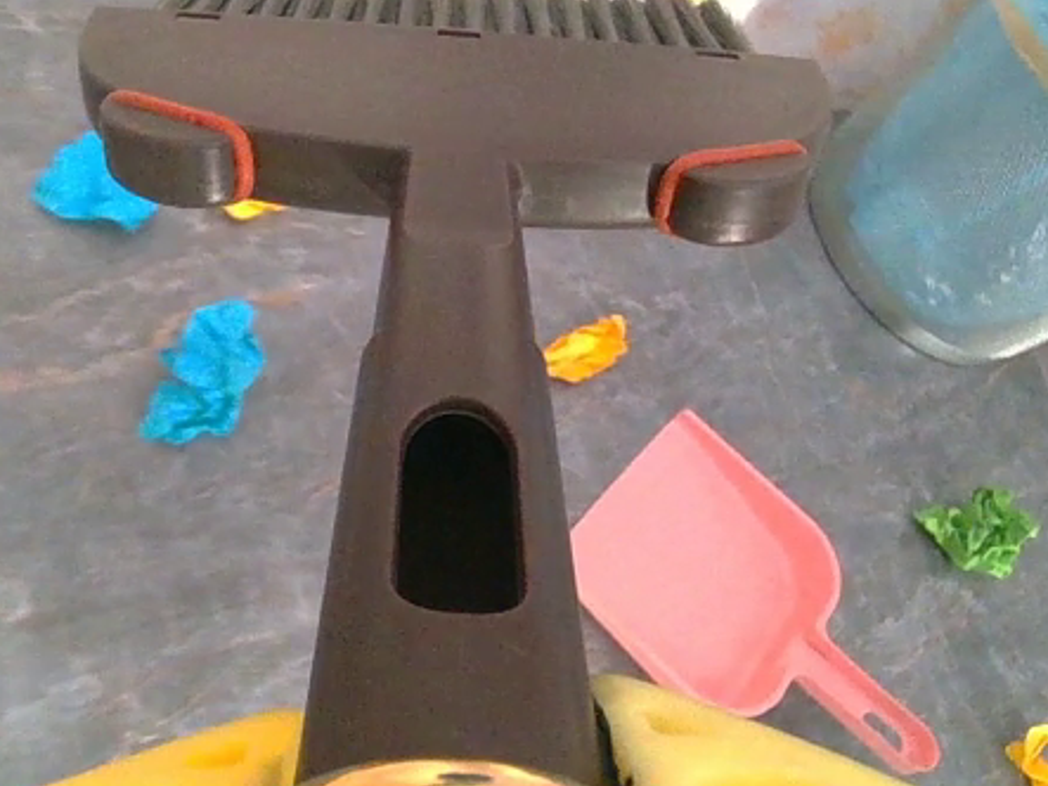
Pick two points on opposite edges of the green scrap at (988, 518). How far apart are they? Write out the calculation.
True span ≈ 5.7 cm
Endpoints: (950, 557), (1012, 495)
Apparent span = √((1012 − 950)² + (557 − 495)²) = 88 px
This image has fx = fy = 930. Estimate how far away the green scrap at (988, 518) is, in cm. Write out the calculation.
Distance from the camera = focal length × true span / apparent span = 930 × 5.7 / 88 = 60.2 cm
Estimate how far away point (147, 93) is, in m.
0.16
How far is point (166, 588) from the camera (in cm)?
39.5
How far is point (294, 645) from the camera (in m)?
0.41
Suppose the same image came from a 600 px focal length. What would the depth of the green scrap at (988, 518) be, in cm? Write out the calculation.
Distance from the camera = focal length × true span / apparent span = 600 × 5.7 / 88 = 38.9 cm
